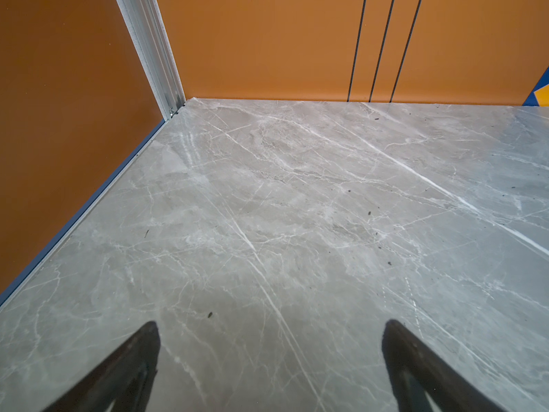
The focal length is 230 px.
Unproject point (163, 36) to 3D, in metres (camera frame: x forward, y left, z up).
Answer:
(0.401, 0.194, 0.277)

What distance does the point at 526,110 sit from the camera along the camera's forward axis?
0.338 metres

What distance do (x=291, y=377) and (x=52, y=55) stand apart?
15.81 inches

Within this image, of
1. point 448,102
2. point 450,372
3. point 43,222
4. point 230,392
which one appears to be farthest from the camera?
point 448,102

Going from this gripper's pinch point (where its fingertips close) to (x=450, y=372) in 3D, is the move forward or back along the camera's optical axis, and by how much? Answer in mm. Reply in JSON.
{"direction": "back", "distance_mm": 28}

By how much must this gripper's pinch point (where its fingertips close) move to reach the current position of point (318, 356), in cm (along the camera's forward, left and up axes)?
(5.8, -3.0, -4.3)

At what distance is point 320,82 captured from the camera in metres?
0.412

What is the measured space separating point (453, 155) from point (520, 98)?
229 mm

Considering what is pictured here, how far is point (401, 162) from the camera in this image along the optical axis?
27.6cm

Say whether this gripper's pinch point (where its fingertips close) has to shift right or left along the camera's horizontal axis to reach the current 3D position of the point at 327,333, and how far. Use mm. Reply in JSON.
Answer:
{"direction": "right", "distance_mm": 37}

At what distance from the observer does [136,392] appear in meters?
0.081

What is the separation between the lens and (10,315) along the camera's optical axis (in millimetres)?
185

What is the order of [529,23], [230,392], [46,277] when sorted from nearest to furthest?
[230,392], [46,277], [529,23]

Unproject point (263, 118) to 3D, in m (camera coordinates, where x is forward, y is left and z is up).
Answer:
(0.370, 0.019, 0.132)

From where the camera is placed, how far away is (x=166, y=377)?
15.1cm

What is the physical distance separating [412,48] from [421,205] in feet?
0.877

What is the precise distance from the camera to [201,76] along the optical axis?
1.450 feet

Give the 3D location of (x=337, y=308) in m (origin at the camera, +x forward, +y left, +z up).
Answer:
(0.172, -0.046, -0.071)

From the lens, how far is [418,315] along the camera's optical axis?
0.165 meters

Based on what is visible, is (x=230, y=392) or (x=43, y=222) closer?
(x=230, y=392)

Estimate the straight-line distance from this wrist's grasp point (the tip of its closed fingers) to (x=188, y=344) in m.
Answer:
0.099

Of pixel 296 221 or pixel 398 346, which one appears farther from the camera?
pixel 296 221

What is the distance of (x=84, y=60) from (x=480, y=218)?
49.7 centimetres

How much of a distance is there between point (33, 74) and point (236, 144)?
23.2 centimetres

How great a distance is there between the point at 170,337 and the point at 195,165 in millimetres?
192

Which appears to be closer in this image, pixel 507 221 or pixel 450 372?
pixel 450 372

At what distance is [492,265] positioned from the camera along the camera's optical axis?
18.6 cm
